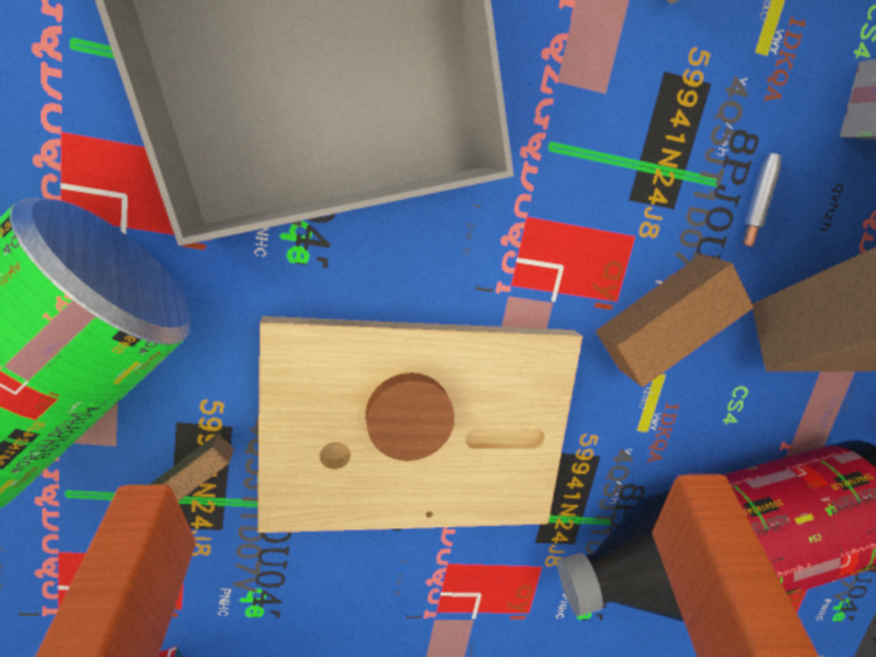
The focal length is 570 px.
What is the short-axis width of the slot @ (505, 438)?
0.5 inches
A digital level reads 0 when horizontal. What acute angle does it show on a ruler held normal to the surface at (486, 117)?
0°
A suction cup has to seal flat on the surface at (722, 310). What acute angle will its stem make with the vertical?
0°
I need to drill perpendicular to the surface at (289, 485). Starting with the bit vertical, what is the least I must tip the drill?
0°
